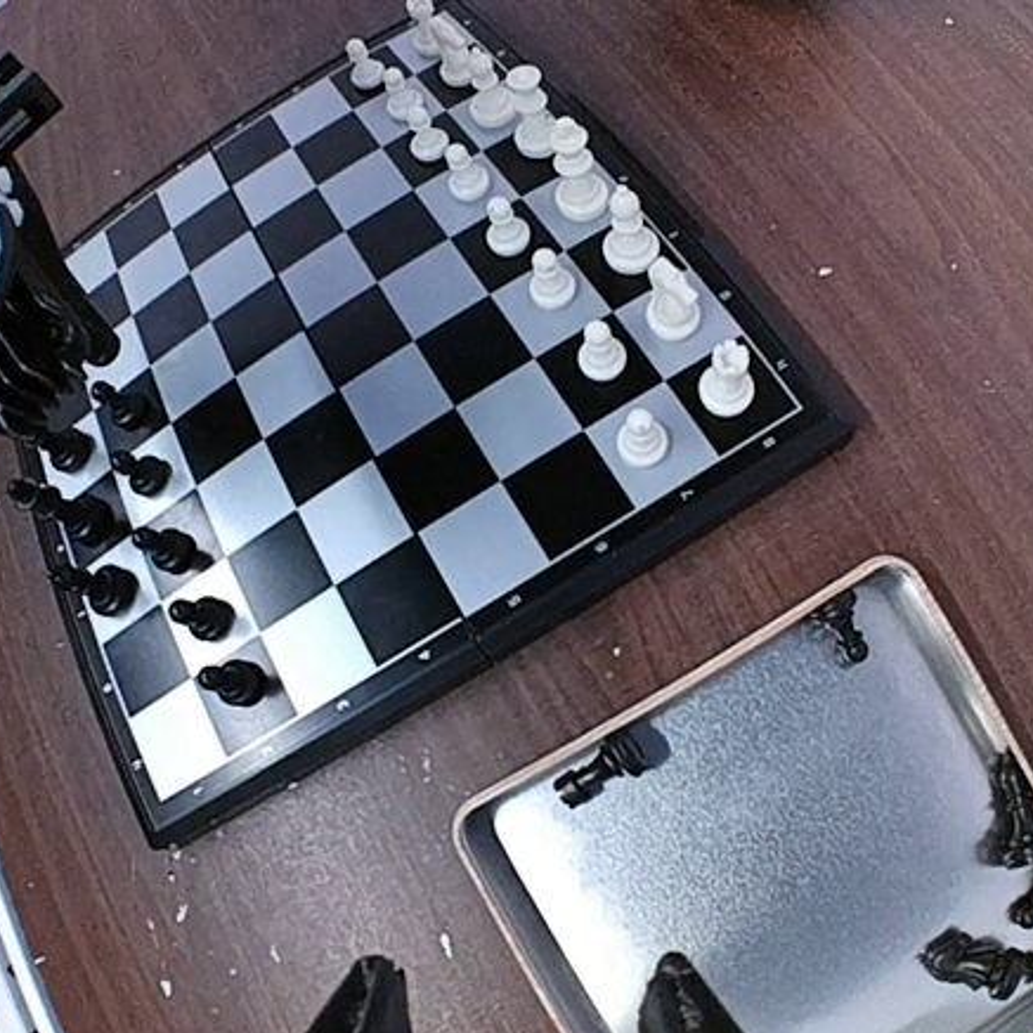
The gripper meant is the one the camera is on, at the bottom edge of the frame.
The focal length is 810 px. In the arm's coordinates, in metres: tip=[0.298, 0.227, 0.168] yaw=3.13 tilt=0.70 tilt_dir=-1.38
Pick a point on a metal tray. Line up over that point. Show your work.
Metal tray: at (797, 845)
Where the gripper would land: (603, 862)
Gap right in the picture ≈ 0.062 m
Gap up in the picture ≈ 0.003 m
Picture right, in the arm's axes = (cos(yaw), sin(yaw)) = (cos(3.13), sin(3.13)) = (-1.000, 0.012)
Picture up, in the arm's axes = (-sin(yaw), cos(yaw)) = (-0.012, -1.000)
Move = gap right * picture right + gap up * picture up = 0.062 * (-1.000, 0.012) + 0.003 * (-0.012, -1.000) = (-0.062, -0.002) m
New position = tip + move = (0.298, 0.227) + (-0.062, -0.002) = (0.236, 0.225) m
Length of the move = sqrt((-0.062)^2 + (-0.002)^2) = 0.062 m
Lined up to begin with (within 0.02 m)? 0.062 >= 0.02, so no
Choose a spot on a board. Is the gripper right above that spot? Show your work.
Board: at (405, 490)
Where the gripper would land: (603, 862)
Gap right in the picture ≈ -0.059 m
Gap up in the picture ≈ 0.121 m
Picture right, in the arm's axes = (cos(yaw), sin(yaw)) = (cos(3.13), sin(3.13)) = (-1.000, 0.012)
Picture up, in the arm's axes = (-sin(yaw), cos(yaw)) = (-0.012, -1.000)
Move = gap right * picture right + gap up * picture up = -0.059 * (-1.000, 0.012) + 0.121 * (-0.012, -1.000) = (0.058, -0.122) m
New position = tip + move = (0.298, 0.227) + (0.058, -0.122) = (0.356, 0.105) m
Length of the move = sqrt(0.058^2 + (-0.122)^2) = 0.135 m
Lined up (within 0.02 m)? 0.135 >= 0.02, so no
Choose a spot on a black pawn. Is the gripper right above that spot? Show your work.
Black pawn: at (209, 615)
Where the gripper would land: (603, 862)
Gap right in the picture ≈ -0.129 m
Gap up in the picture ≈ 0.082 m
Picture right, in the arm's axes = (cos(yaw), sin(yaw)) = (cos(3.13), sin(3.13)) = (-1.000, 0.012)
Picture up, in the arm's axes = (-sin(yaw), cos(yaw)) = (-0.012, -1.000)
Move = gap right * picture right + gap up * picture up = -0.129 * (-1.000, 0.012) + 0.082 * (-0.012, -1.000) = (0.128, -0.084) m
New position = tip + move = (0.298, 0.227) + (0.128, -0.084) = (0.426, 0.143) m
Length of the move = sqrt(0.128^2 + (-0.084)^2) = 0.153 m
Lined up (within 0.02 m)? 0.153 >= 0.02, so no
